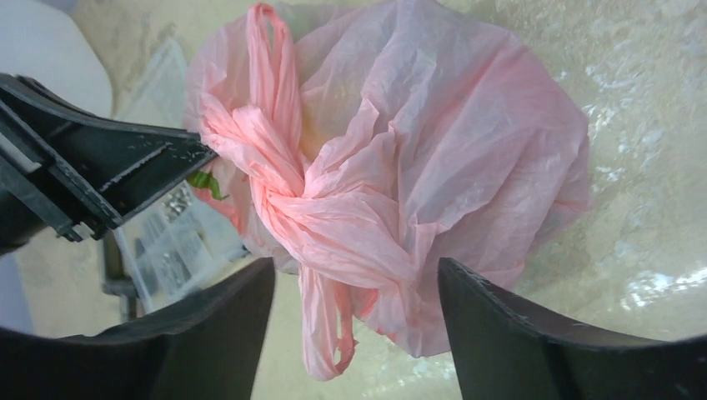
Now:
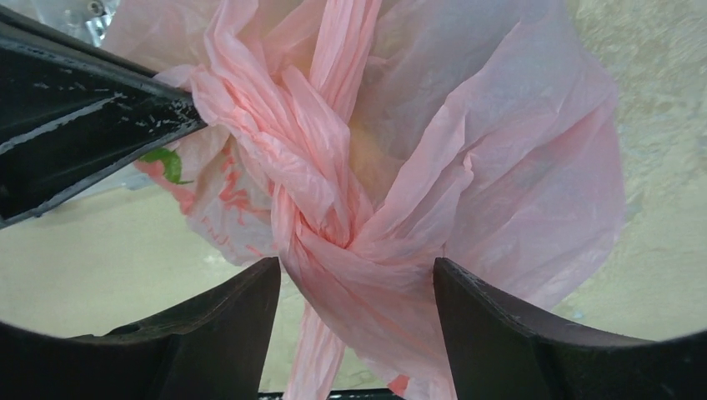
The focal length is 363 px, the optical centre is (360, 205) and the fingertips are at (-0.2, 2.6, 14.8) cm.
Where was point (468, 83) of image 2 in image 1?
[369, 76]
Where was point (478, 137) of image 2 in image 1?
[387, 108]
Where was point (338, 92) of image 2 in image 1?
[273, 106]
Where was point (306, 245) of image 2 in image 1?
[272, 203]
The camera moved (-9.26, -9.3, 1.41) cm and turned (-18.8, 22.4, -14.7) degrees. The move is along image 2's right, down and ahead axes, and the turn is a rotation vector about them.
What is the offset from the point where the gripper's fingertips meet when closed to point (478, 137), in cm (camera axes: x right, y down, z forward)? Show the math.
Same point in image 1: (387, 108)
Lens distortion: small
Corrected for the turn = (387, 108) rotated by (18.8, -22.4, 14.7) degrees = (281, -52)
Parallax in x = 281 - 478 = -197 px
Pixels from centre = 281 - 360 = -79 px
Depth = (focal length * move right - pixels from centre * move ahead) / parallax = (363 * (-9.26) - (-79) * 1.41) / (-197) = (-3361.38 - (-111.39)) / (-197) = -3249.99 / (-197) = 16.5 cm
Right of the camera = (x - centre x) * depth / focal length = (478 - 360) * 16.5 / 363 = 5.4 cm
Down from the camera = (y - centre y) * depth / focal length = (137 - 205) * 16.5 / 363 = -3.1 cm
From the fingertips = (right, down, depth) - fingertips = (5.4, -3.1, 16.5) - (-0.2, 2.6, 14.8) = (5.6, -5.7, 1.7) cm
Between the fingers? no
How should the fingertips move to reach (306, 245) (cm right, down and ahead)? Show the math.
Same point in image 1: (272, 203)
Lens distortion: small
Corrected for the turn = (272, 203) rotated by (18.8, -22.4, 14.7) degrees = (104, 13)
Parallax in y = 13 - 245 = -232 px
Pixels from centre = 13 - 205 = -192 px
Depth = (focal length * move down - pixels from centre * move ahead) / parallax = (363 * (-9.3) - (-192) * 1.41) / (-232) = (-3375.9 - (-270.72)) / (-232) = -3105.18 / (-232) = 13.4 cm
Right of the camera = (x - centre x) * depth / focal length = (306 - 360) * 13.4 / 363 = -2.0 cm
Down from the camera = (y - centre y) * depth / focal length = (245 - 205) * 13.4 / 363 = 1.5 cm
From the fingertips = (right, down, depth) - fingertips = (-2.0, 1.5, 13.4) - (-0.2, 2.6, 14.8) = (-1.8, -1.1, -1.4) cm
Between the fingers? maybe
